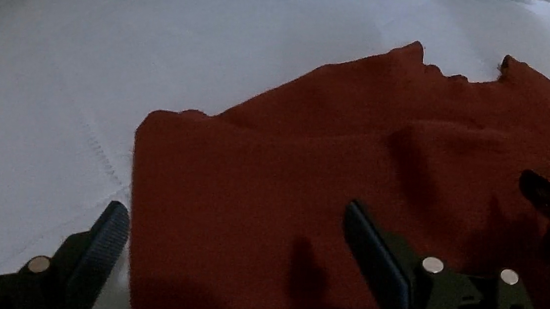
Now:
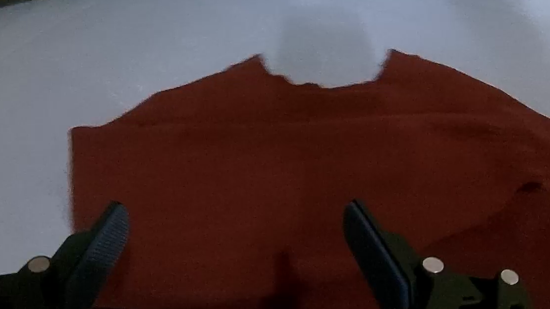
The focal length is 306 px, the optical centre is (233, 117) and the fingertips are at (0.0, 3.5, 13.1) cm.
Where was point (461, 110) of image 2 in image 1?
out of view
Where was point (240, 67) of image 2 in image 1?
[403, 51]
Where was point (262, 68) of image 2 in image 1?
[421, 56]
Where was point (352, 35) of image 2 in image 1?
[465, 40]
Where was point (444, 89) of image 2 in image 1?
out of view
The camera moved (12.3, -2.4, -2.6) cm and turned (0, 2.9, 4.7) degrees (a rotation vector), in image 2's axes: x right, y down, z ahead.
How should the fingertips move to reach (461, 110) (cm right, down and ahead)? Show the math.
Same point in image 1: out of view, so can't triangulate
Depth by eye ≈ 22.4 cm
Right of the camera ≈ 20.9 cm
Down from the camera ≈ -0.7 cm
From the fingertips = (right, down, depth) - fingertips = (20.9, -0.7, 22.4) - (0.0, 3.5, 13.1) = (20.9, -4.2, 9.3) cm
Between the fingers? no
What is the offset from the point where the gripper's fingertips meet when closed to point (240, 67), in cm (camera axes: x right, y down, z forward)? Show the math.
Same point in image 1: (403, 51)
Lens distortion: too large to triangulate
Depth by eye ≈ 26.2 cm
Right of the camera = (x - centre x) × depth / focal length = (240 - 233) × 26.2 / 306 = 0.6 cm
Down from the camera = (y - centre y) × depth / focal length = (67 - 117) × 26.2 / 306 = -4.3 cm
From the fingertips = (right, down, depth) - fingertips = (0.6, -4.3, 26.2) - (0.0, 3.5, 13.1) = (0.6, -7.8, 13.1) cm
Between the fingers? no
